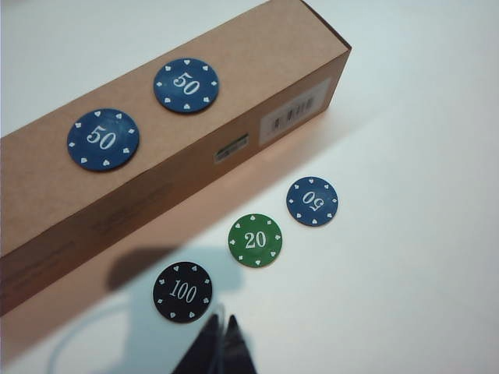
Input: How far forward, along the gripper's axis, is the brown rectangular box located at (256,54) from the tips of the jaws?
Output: 0.175 m
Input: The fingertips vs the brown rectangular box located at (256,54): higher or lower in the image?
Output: Lower
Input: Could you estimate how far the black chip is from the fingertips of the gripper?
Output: 0.153 m
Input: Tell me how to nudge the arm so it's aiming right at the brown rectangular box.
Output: Right 0.008 m / up 0.044 m
